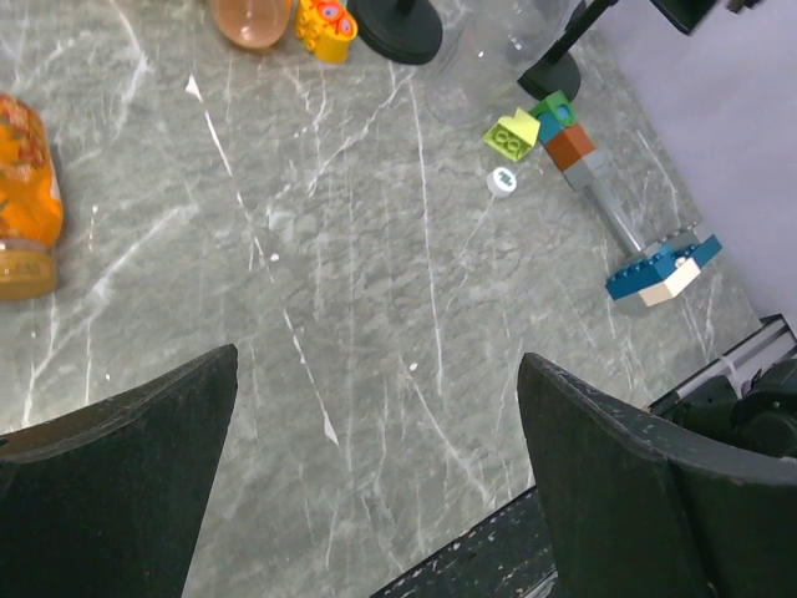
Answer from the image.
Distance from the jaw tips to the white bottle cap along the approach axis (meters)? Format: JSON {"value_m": 0.339}
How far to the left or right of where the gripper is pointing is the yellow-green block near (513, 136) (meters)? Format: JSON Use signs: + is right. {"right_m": 0.125}
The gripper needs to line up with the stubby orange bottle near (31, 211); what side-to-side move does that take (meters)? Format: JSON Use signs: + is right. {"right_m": -0.213}
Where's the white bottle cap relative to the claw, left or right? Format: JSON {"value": "right"}
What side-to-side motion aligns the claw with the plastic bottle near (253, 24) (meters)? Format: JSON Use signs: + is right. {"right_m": -0.119}
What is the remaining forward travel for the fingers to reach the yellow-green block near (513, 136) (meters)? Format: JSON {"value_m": 0.384}
